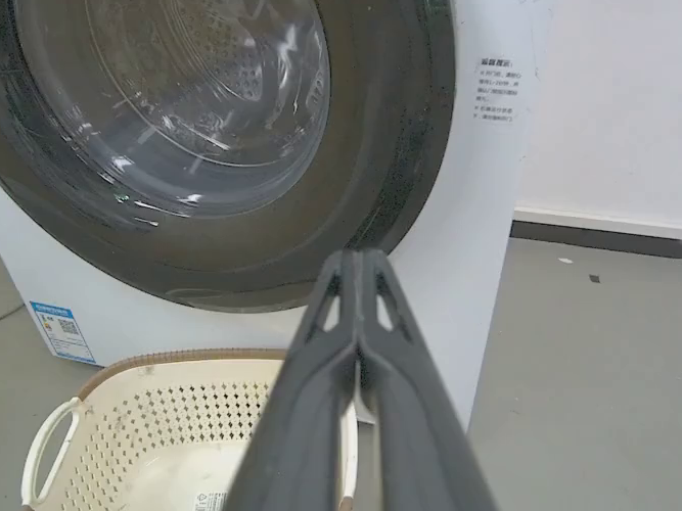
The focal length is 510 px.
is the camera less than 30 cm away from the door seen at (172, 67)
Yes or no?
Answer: no
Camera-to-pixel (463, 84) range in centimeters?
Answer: ~36.8 cm
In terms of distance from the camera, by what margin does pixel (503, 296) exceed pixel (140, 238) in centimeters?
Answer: ~37.3 cm
